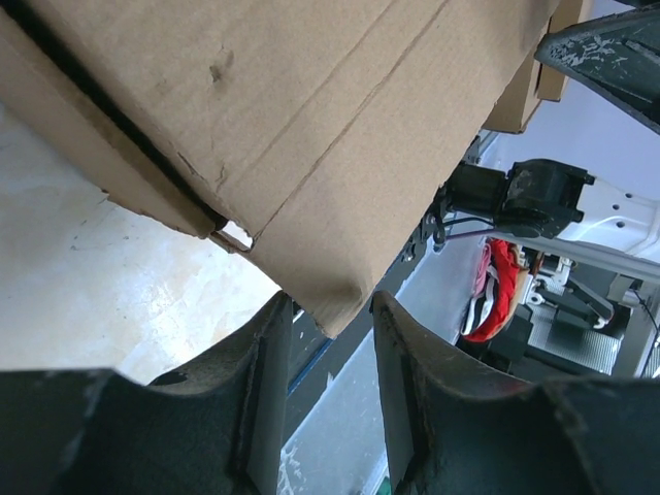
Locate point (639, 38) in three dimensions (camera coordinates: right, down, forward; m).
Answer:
(0.132, -0.091, 0.173)

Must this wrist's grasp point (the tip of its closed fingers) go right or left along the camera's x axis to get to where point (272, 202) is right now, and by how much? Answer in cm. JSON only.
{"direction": "left", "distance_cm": 1.7}

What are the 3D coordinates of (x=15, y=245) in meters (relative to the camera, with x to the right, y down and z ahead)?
(-0.108, -0.001, 0.135)

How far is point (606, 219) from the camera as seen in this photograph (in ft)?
1.40

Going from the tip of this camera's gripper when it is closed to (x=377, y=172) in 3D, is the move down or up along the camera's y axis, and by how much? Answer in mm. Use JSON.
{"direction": "up", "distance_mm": 44}

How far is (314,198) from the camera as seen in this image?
4.54 inches

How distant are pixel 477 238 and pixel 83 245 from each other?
0.81 metres

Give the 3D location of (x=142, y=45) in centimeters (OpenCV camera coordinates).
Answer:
(-3.5, -3.7, 7.3)

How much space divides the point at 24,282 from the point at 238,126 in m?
0.11

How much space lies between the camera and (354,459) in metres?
0.54

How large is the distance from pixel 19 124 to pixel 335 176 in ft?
0.33

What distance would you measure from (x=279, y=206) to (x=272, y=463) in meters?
0.07

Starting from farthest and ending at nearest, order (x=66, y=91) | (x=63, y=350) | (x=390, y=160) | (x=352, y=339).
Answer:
(x=352, y=339), (x=63, y=350), (x=390, y=160), (x=66, y=91)

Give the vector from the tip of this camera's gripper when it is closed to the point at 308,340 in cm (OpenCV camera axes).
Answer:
(-2.3, 5.8, 18.8)

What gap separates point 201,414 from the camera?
49 mm

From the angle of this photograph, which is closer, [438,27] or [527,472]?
[527,472]

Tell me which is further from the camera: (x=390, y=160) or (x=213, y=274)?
(x=213, y=274)

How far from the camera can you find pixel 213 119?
0.09m

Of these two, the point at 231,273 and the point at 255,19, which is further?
the point at 231,273

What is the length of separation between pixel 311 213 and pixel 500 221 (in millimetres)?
415

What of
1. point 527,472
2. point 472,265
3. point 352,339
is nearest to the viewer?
point 527,472

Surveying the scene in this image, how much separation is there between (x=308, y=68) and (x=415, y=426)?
3.38 inches

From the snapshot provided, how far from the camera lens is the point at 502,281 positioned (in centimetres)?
98.8

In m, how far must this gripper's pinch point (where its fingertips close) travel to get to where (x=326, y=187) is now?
0.05

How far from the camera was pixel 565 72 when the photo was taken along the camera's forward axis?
193 mm

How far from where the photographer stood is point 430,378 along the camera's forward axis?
0.234ft

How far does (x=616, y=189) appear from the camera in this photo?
438mm
